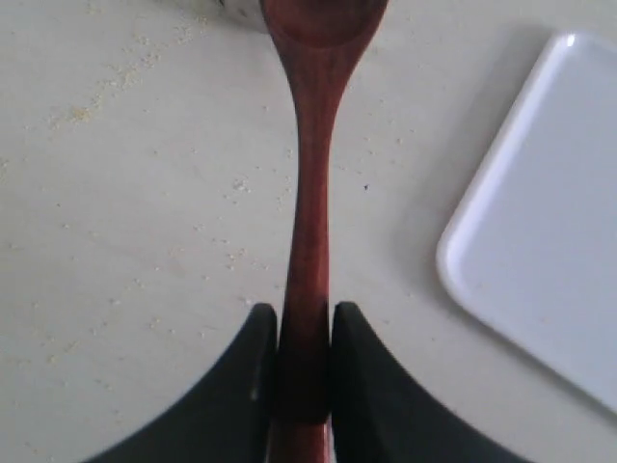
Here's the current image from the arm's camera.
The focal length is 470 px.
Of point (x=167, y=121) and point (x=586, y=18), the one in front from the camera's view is point (x=167, y=121).
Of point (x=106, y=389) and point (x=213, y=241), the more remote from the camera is point (x=213, y=241).
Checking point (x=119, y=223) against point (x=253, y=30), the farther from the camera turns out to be point (x=253, y=30).
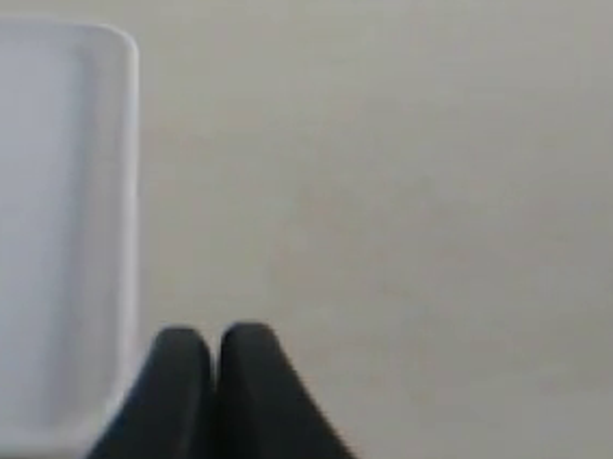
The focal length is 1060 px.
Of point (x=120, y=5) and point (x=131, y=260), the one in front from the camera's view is point (x=131, y=260).
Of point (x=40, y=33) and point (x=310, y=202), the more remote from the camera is point (x=40, y=33).
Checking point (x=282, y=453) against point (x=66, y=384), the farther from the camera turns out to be point (x=66, y=384).
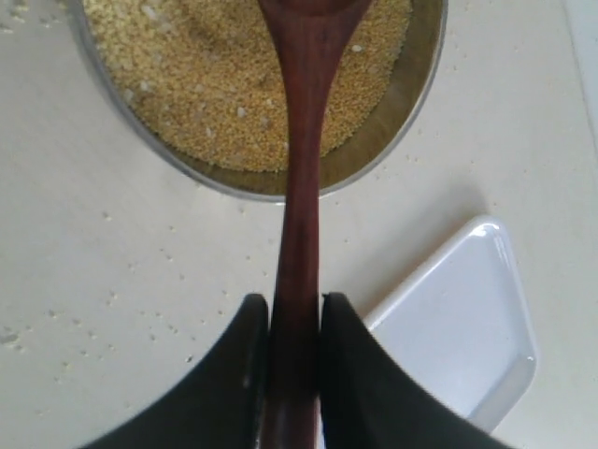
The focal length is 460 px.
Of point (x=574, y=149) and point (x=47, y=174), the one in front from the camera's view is point (x=47, y=174).
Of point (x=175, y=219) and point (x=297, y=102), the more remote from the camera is point (x=175, y=219).
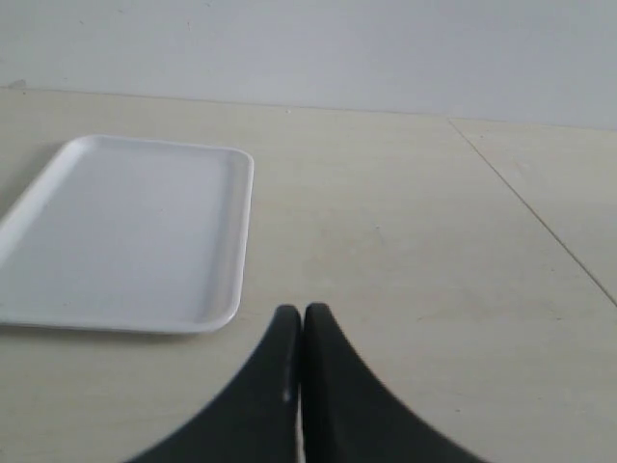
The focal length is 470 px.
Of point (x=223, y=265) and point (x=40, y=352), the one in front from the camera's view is point (x=40, y=352).
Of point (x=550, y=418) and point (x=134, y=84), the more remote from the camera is point (x=134, y=84).
